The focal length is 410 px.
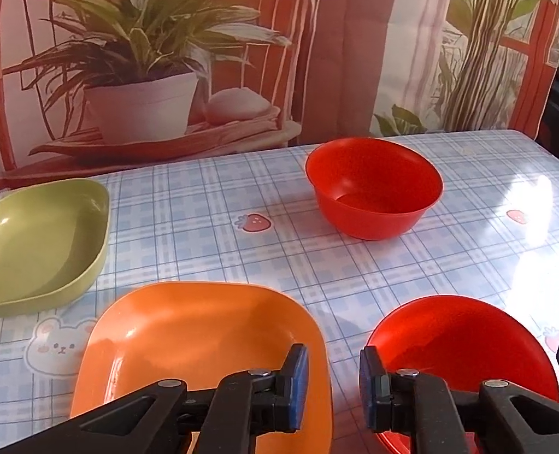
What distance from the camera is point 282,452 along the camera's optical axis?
0.672 ft

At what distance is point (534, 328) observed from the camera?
0.272 metres

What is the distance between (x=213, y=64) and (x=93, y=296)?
0.324 meters

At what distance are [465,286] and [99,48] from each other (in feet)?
1.515

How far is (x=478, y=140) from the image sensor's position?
50.8cm

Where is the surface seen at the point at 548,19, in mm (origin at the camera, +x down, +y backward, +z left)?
(-381, -536, -455)

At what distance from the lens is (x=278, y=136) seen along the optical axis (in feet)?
1.921

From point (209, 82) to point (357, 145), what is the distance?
9.09 inches

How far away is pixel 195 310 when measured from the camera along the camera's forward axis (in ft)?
0.864

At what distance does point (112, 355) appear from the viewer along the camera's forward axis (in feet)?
0.761

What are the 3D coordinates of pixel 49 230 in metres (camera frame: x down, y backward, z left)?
(-0.001, -0.339, 0.215)

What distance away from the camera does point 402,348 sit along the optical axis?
230mm

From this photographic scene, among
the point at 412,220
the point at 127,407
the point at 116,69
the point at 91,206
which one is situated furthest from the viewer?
the point at 116,69

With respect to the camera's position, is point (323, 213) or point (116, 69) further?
point (116, 69)

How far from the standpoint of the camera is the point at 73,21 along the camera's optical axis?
38.3cm

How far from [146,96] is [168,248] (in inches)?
9.50

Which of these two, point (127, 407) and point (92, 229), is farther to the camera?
point (92, 229)

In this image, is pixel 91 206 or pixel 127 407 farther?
pixel 91 206

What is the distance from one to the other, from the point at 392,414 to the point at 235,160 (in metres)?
0.379

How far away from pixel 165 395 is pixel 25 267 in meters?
0.295

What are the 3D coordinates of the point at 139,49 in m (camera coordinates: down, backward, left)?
(-0.210, -0.434, 0.170)

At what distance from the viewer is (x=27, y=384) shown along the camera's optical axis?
0.751 feet

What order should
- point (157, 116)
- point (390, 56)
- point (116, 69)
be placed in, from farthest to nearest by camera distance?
point (390, 56)
point (157, 116)
point (116, 69)
